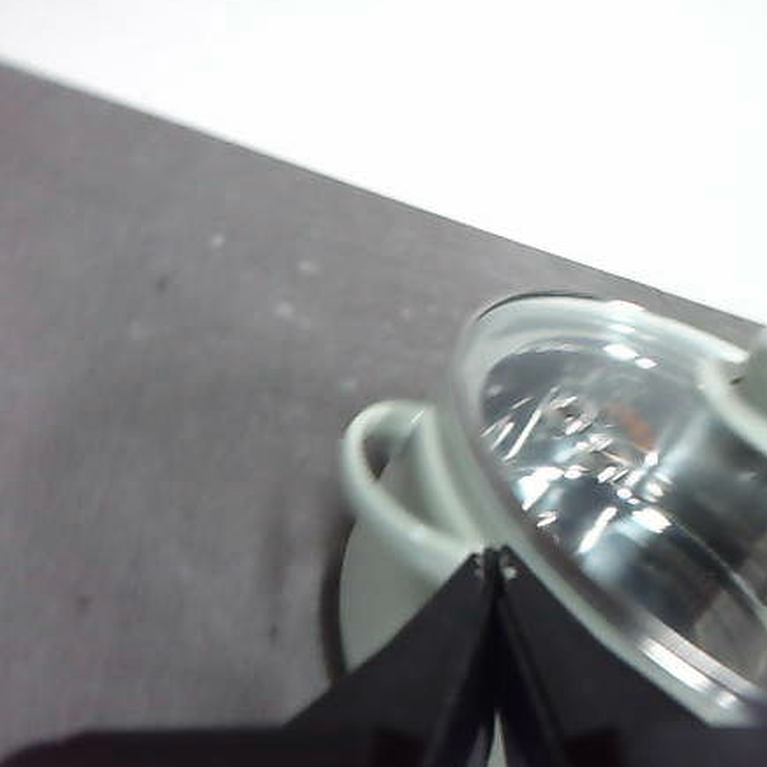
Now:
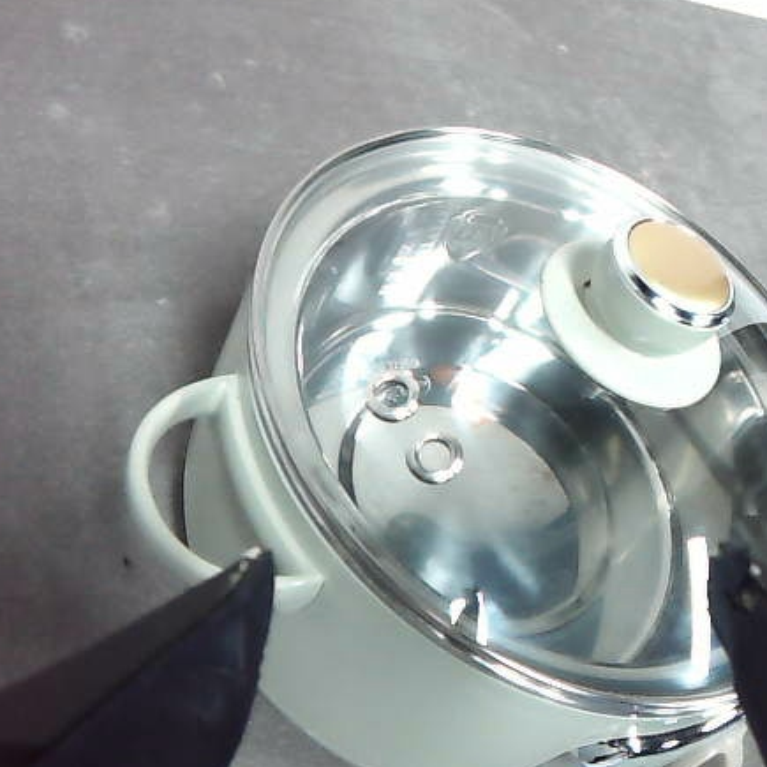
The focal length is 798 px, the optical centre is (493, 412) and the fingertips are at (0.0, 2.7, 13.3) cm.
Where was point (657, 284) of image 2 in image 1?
out of view
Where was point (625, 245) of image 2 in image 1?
out of view
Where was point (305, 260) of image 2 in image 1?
[492, 355]
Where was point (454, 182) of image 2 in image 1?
[608, 345]
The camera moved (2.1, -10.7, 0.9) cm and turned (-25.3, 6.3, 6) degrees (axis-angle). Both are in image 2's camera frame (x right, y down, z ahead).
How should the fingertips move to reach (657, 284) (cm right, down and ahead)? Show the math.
In image 1: out of view, so can't triangulate
Depth by eye ≈ 24.3 cm
Right of the camera = (x - centre x) · depth / focal length = (657 - 493) · 24.3 / 798 = 5.0 cm
Down from the camera = (y - centre y) · depth / focal length = (284 - 412) · 24.3 / 798 = -3.9 cm
From the fingertips = (right, down, depth) - fingertips = (5.0, -3.9, 24.3) - (0.0, 2.7, 13.3) = (5.0, -6.6, 11.0) cm
Would the fingertips close on that exact spot? no
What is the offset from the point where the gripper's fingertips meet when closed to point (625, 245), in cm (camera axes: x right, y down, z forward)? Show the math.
In image 1: out of view, so can't triangulate
Depth by eye ≈ 24.8 cm
Right of the camera = (x - centre x) · depth / focal length = (625 - 493) · 24.8 / 798 = 4.1 cm
Down from the camera = (y - centre y) · depth / focal length = (245 - 412) · 24.8 / 798 = -5.2 cm
From the fingertips = (right, down, depth) - fingertips = (4.1, -5.2, 24.8) - (0.0, 2.7, 13.3) = (4.1, -7.9, 11.5) cm
Would the fingertips close on that exact spot? no
